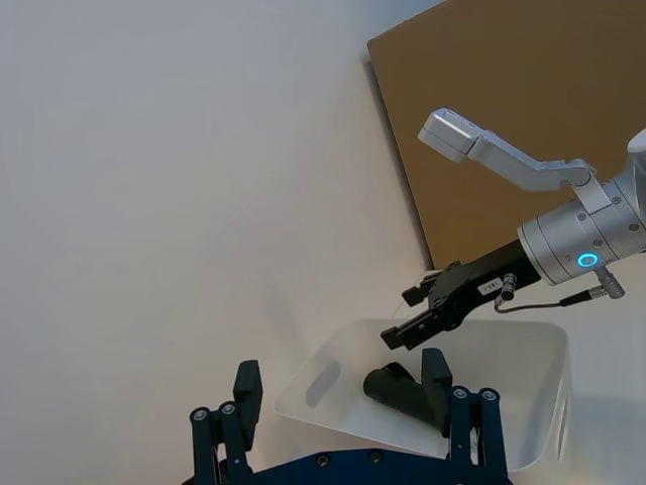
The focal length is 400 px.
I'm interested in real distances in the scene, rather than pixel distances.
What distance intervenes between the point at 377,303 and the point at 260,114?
0.398 metres

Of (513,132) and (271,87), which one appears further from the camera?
(513,132)

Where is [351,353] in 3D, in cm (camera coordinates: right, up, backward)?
(4.1, -17.4, -59.6)

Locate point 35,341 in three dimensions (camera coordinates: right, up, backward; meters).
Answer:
(-0.249, -0.090, -0.340)

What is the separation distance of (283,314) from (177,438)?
0.203 meters

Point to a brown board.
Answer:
[505, 132]

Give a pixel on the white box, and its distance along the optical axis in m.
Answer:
(535, 345), 0.459 m

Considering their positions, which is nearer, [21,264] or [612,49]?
[21,264]

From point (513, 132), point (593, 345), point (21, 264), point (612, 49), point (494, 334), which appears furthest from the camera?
point (513, 132)

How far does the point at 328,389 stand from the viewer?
558mm

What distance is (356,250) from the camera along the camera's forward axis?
725 mm

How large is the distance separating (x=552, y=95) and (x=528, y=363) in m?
0.478

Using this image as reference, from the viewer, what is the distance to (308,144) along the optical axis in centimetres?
65.7

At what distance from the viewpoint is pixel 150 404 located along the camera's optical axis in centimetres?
40.8

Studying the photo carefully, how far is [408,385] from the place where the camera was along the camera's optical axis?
53.1cm

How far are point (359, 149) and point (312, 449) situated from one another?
531 millimetres

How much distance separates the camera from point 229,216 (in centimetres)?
51.5

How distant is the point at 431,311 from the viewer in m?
0.351

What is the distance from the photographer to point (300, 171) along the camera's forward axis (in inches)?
24.92
